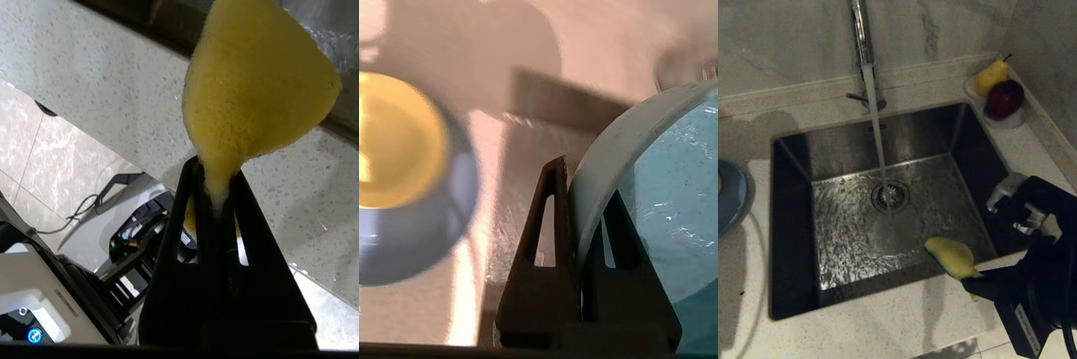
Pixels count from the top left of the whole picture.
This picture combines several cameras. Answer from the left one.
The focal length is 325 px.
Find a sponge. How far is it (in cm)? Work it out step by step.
Pixel: (253, 94)
Edge pixels: (194, 50), (283, 147)
Size in pixels = √((283 - 194)² + (147 - 50)²) = 132 px
True size ≈ 4.5 cm
Depth = focal length × true size / size in pixels = 325 × 4.5 / 132 = 11.1 cm
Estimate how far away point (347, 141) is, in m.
0.22
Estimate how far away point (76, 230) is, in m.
1.16
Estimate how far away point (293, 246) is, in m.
0.24
